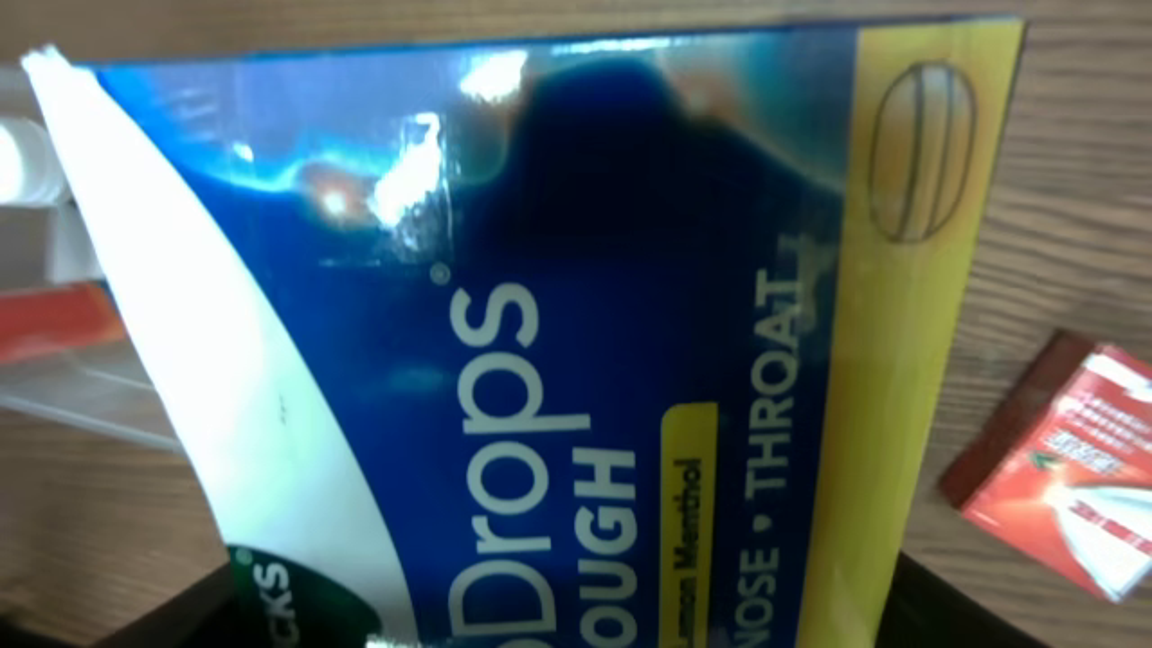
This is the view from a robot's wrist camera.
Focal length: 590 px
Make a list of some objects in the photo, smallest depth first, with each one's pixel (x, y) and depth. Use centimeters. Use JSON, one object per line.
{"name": "small red box", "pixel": [1061, 472], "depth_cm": 22.9}
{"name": "red object", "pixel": [38, 323], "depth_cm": 23.6}
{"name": "clear plastic container", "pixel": [99, 387], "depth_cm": 35.0}

